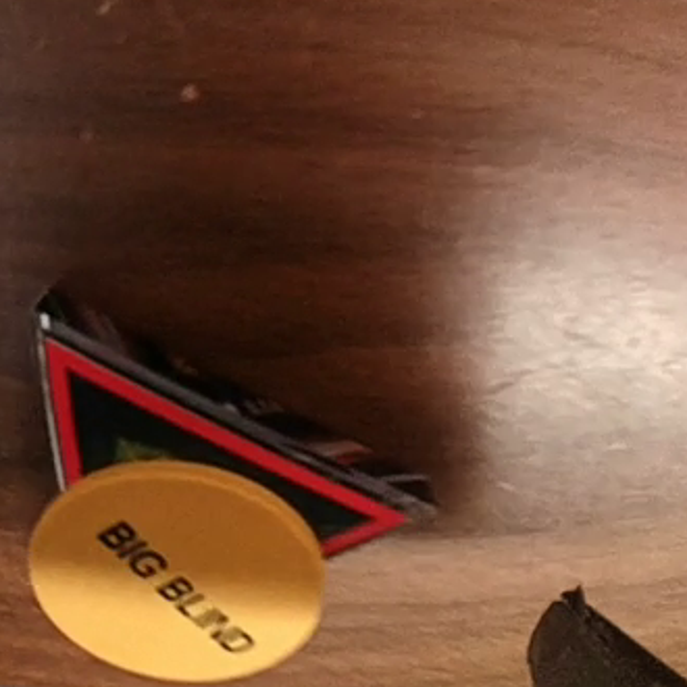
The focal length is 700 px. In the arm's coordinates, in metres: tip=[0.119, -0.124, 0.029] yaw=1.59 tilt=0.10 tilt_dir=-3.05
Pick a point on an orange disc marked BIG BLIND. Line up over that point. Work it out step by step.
Orange disc marked BIG BLIND: at (175, 571)
Spot straight below the gripper: (248, 591)
Offset right in the picture ≈ -0.011 m
Offset up in the picture ≈ 0.004 m
Picture right, in the arm's axes = (cos(yaw), sin(yaw)) = (cos(1.59), sin(1.59)) = (-0.019, 1.000)
Picture up, in the arm's axes = (-sin(yaw), cos(yaw)) = (-1.000, -0.019)
Move = offset right × picture right + offset up × picture up = -0.011 × (-0.019, 1.000) + 0.004 × (-1.000, -0.019) = (-0.004, -0.011) m
Goal = tip + move = (0.119, -0.124) + (-0.004, -0.011) = (0.115, -0.135) m
Length of the move = √((-0.004)² + (-0.011)²) = 0.012 m
Lined up before the move (within 0.02 m)? 0.012 < 0.02, so yes
